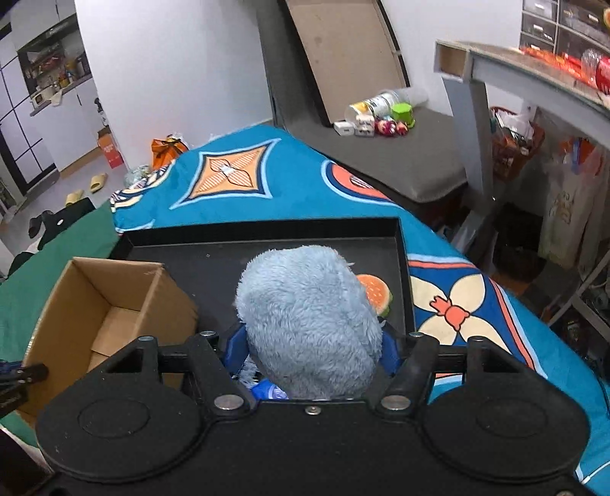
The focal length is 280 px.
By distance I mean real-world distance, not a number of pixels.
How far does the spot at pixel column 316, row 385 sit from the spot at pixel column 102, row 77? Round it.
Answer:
155 cm
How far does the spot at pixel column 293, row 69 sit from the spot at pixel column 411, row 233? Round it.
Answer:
53 cm
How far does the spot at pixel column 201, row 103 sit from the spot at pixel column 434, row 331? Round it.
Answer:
153 cm
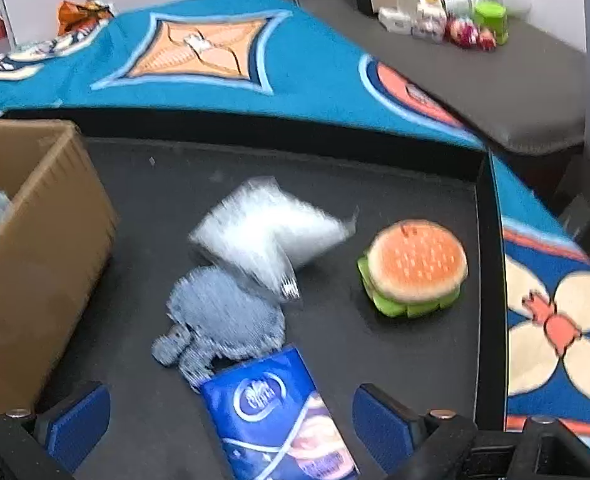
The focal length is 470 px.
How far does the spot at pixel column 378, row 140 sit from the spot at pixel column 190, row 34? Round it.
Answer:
31 cm
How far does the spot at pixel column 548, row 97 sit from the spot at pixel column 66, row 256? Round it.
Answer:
55 cm
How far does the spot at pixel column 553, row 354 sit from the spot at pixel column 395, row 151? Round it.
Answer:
17 cm
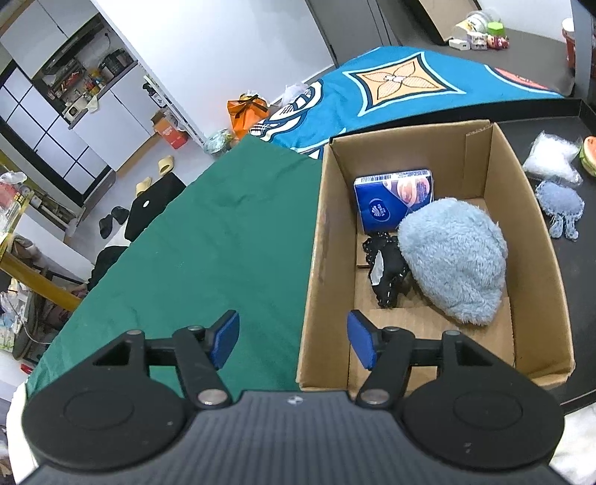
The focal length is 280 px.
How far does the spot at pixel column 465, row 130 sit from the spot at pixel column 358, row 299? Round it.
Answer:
18 cm
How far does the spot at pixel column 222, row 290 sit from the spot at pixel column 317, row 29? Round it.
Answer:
161 cm
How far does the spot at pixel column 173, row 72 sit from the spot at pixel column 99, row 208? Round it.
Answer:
171 cm
